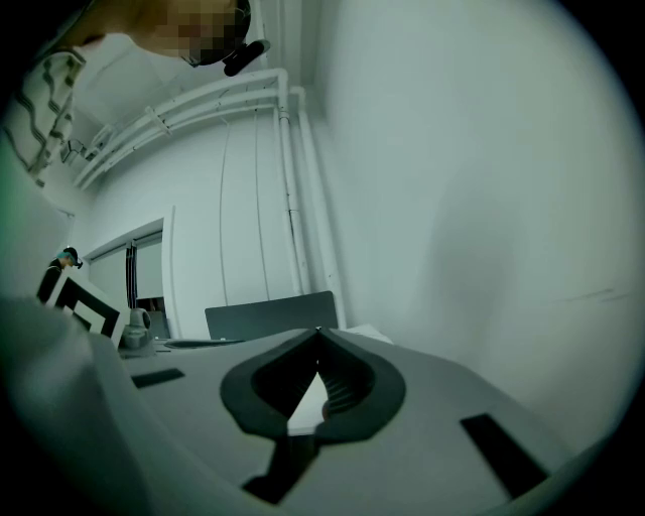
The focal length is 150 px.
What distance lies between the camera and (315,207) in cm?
98.8

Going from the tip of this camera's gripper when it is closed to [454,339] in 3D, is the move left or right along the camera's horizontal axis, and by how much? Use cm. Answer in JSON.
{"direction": "right", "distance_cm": 42.4}

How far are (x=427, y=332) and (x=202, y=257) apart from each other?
1377mm

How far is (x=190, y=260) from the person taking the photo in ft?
3.058

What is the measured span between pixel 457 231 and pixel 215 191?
1.453 m

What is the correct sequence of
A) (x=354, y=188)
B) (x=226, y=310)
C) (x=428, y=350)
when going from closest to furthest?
(x=428, y=350)
(x=226, y=310)
(x=354, y=188)

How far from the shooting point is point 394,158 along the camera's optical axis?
51.5 cm

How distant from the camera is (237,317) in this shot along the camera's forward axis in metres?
0.795

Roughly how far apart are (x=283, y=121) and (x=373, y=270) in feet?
4.826

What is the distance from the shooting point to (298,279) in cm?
90.0

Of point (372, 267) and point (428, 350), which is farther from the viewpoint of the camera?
point (372, 267)

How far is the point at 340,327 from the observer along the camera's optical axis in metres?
0.855

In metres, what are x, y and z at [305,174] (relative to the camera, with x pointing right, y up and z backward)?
(-0.114, 0.624, -1.085)

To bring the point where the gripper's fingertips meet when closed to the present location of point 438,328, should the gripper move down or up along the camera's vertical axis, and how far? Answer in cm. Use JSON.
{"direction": "down", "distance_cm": 19.4}

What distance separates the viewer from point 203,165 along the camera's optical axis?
103.9cm

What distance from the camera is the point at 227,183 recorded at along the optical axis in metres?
1.030

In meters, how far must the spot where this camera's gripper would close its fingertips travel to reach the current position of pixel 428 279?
0.521

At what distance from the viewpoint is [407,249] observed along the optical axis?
55.5 cm

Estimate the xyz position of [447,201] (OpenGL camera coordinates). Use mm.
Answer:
(354, 154, -339)

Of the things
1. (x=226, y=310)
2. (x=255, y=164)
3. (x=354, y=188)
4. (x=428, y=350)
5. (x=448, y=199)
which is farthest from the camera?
(x=255, y=164)

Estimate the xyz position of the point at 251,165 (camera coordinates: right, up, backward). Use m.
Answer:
(-0.559, 0.730, -1.064)

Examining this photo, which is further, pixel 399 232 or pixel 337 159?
pixel 337 159

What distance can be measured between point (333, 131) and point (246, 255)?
123.8cm

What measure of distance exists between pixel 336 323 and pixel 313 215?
716mm

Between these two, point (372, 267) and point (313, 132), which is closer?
point (372, 267)

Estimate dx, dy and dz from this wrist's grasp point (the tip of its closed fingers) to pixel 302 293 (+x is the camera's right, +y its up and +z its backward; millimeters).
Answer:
(-101, -172, -787)

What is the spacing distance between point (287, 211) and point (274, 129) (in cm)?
84.3
